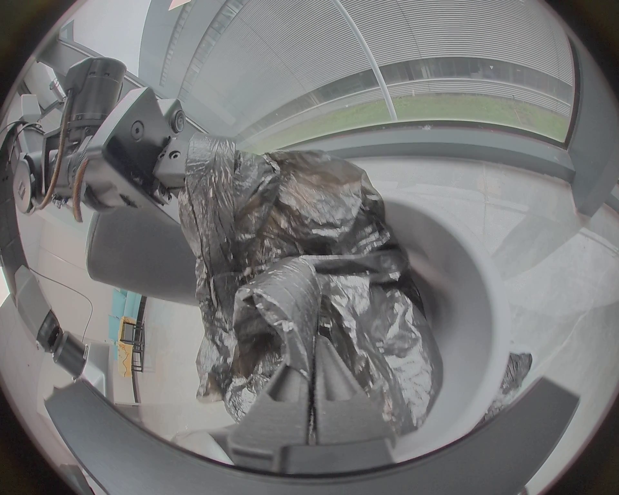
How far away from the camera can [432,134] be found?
29.6cm

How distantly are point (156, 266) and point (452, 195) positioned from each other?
0.60 metres

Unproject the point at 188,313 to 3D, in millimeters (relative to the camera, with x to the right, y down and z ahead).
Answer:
(-698, 379, 806)

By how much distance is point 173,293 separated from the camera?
28.5 centimetres

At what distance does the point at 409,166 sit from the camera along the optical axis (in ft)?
1.17

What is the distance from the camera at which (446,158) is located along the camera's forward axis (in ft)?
0.99

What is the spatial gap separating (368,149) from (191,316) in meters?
1.12

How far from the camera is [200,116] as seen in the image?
0.61 m

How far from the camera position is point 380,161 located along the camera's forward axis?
1.361 feet

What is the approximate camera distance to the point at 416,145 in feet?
1.07

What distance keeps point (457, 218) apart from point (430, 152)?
185 millimetres

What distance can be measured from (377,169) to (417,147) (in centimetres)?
12.0

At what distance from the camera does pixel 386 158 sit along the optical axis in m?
0.41

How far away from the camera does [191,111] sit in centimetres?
58.6

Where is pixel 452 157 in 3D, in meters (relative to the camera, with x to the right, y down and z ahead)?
(0.346, -0.220, 0.291)

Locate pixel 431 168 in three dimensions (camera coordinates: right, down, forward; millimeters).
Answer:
(296, -191, 321)
